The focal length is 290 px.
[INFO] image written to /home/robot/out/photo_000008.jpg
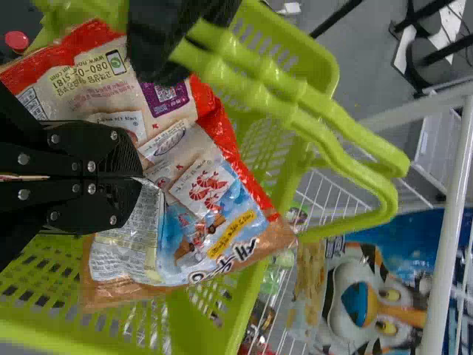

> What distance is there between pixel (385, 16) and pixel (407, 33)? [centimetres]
19.5 cm
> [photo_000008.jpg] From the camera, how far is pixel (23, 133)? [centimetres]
10.3 cm
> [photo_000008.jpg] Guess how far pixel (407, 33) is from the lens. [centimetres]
189.4 cm
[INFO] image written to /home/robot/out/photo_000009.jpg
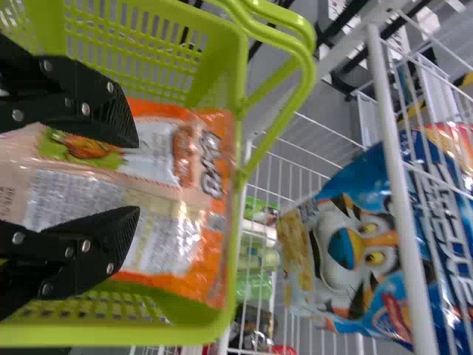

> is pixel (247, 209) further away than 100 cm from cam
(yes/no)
no
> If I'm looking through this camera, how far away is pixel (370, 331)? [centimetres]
34.4 cm
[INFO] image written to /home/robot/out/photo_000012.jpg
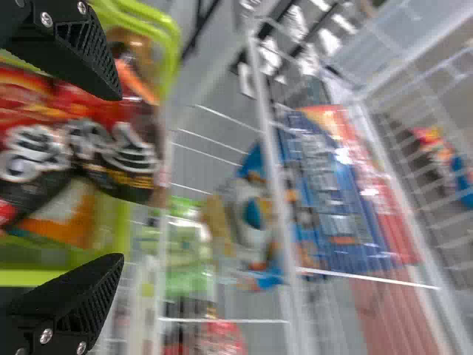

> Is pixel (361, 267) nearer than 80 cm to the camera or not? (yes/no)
yes
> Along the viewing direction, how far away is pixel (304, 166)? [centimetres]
43.4 cm
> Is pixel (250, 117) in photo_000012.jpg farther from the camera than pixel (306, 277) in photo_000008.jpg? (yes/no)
yes
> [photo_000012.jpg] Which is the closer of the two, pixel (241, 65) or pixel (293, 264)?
pixel (293, 264)
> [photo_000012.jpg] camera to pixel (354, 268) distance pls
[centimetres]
37.4 cm
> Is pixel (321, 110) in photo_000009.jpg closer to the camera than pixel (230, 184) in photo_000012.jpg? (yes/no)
no
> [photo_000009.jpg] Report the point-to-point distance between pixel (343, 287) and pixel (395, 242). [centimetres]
8.5 cm
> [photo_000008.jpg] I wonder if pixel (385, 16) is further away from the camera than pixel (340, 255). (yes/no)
yes
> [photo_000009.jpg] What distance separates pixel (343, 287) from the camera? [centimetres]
36.9 cm
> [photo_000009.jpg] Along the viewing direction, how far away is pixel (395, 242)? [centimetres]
34.4 cm
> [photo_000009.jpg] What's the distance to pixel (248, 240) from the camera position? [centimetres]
68.4 cm
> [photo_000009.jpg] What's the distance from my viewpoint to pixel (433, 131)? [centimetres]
36.7 cm
